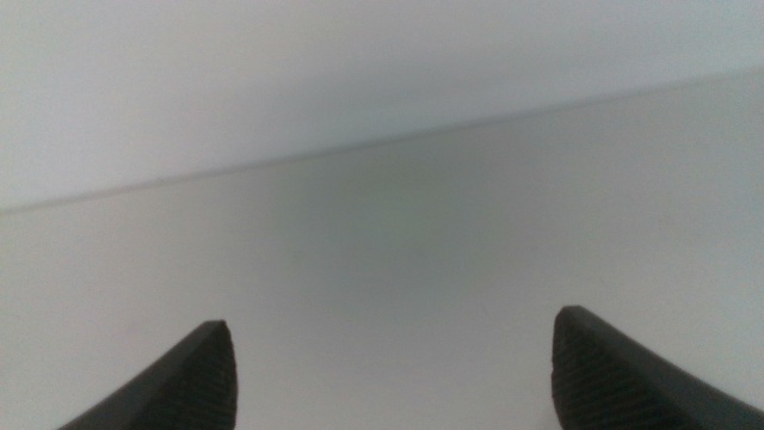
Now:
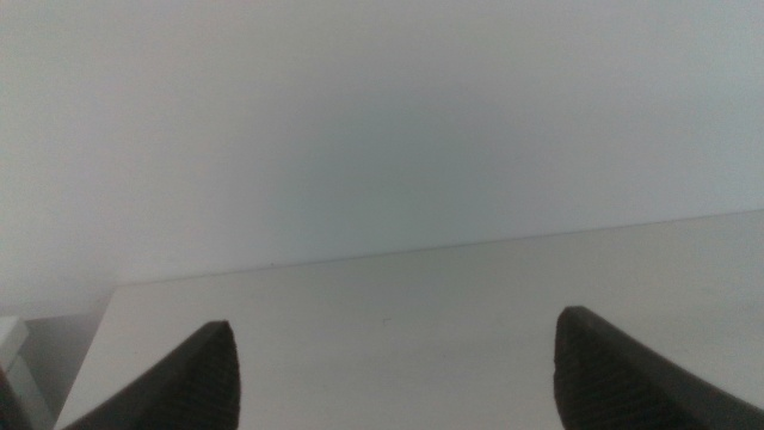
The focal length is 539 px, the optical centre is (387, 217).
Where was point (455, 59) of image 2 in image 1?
out of view
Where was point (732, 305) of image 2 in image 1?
[662, 228]
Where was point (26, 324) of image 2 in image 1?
out of view
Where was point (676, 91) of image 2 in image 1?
out of view
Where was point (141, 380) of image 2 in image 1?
on the gripper
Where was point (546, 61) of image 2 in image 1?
out of view
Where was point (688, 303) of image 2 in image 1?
[618, 228]
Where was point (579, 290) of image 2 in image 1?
[509, 215]
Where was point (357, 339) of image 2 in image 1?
[270, 295]
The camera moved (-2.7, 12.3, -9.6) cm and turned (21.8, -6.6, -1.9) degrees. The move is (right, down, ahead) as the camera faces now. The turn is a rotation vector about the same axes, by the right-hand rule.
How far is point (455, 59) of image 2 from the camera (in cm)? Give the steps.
Same point in image 1: out of view, so can't triangulate
Depth by eye: about 56.6 cm
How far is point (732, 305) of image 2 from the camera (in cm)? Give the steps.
Same point in image 1: (662, 228)
Lens distortion: small
Without the rotation = (662, 228) rotated by (-21.8, 6.6, 1.9) degrees = (773, 467)
Disparity in y = 467 - 305 = 162 px
Pixels from centre = 467 - 217 = 250 px
Depth = (focal length * move down - pixels from centre * move ahead) / disparity = (539 * 12.3 - 250 * (-9.6)) / 162 = (6629.7 - (-2400)) / 162 = 9029.7 / 162 = 55.7 cm
